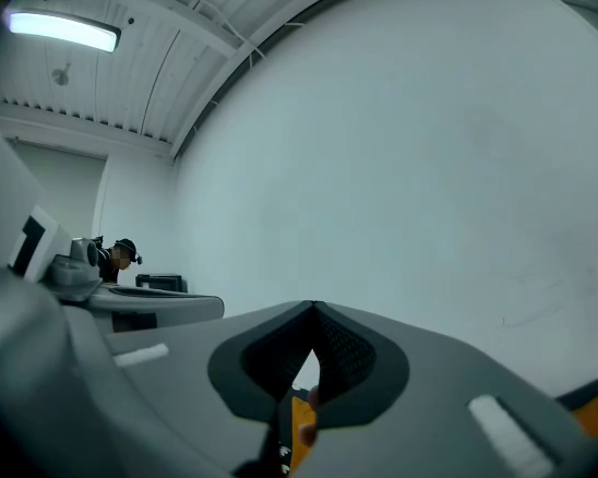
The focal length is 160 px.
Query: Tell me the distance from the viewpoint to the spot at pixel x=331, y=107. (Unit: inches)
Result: 19.0 in
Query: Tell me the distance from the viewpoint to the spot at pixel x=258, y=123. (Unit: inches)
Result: 30.4 in
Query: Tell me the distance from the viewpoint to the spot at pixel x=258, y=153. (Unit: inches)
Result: 29.2 in
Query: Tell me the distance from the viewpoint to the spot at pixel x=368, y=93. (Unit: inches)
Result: 15.4 in
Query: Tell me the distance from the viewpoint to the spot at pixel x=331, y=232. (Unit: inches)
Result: 18.9 in
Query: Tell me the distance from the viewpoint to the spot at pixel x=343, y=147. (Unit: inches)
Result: 17.9 in
